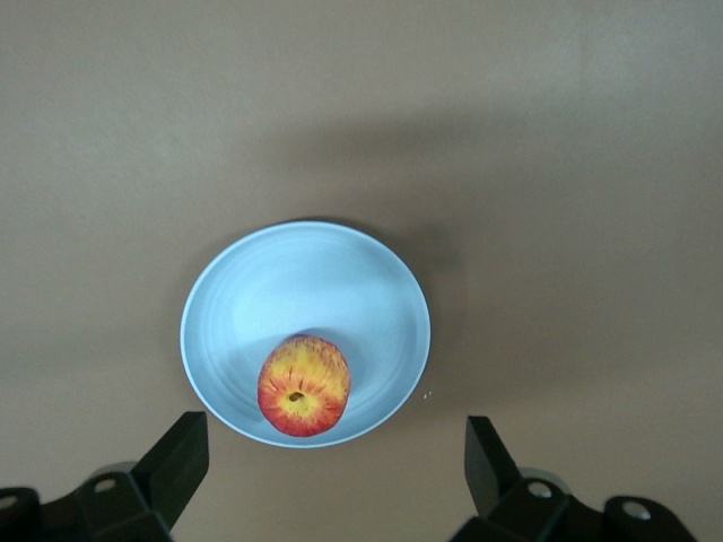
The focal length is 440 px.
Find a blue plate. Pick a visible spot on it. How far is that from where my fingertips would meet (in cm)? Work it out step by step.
Where the fingertips would meet: at (337, 441), depth ~ 16.4 cm
Blue plate: at (320, 279), depth ~ 35.8 cm
Forward = object depth - fingertip depth = 35.8 - 16.4 = 19.4 cm
Right of the fingertips ~ -2.6 cm
Down from the fingertips ~ -5.9 cm
Distance = sqrt(forward**2 + right**2 + down**2) = sqrt(19.4**2 + (-2.6)**2 + (-5.9)**2) = 20.4 cm
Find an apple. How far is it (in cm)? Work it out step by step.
Location: (305, 383)
Edge pixels: (303, 335), (303, 436)
Size in the image = 436 - 335 = 101 px
True size ~ 7.6 cm
Depth = focal length * true size / size in the image = 440 * 7.6 / 101 = 33.1 cm
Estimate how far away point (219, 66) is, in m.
0.310
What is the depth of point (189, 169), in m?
0.327
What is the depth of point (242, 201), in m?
0.338
